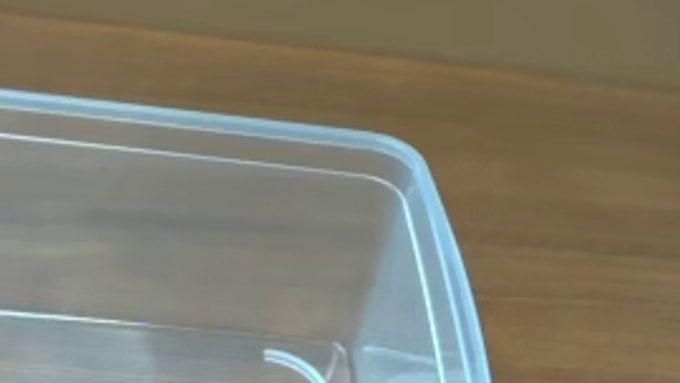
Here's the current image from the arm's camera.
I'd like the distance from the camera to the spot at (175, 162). 303 mm
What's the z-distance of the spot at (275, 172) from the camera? 306 mm
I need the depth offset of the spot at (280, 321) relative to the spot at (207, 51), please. -235 mm
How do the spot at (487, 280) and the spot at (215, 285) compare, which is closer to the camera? The spot at (215, 285)
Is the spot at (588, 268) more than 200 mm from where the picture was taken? Yes
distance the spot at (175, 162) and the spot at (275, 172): 37 mm
